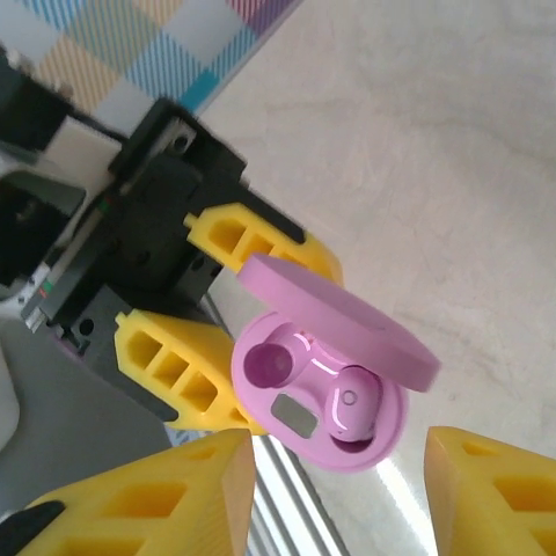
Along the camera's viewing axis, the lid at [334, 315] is 10 centimetres out.
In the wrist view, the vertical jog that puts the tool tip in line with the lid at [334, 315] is 2 centimetres up.
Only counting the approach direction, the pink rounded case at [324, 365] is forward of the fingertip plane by 4 centimetres.
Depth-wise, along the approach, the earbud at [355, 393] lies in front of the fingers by 3 centimetres.
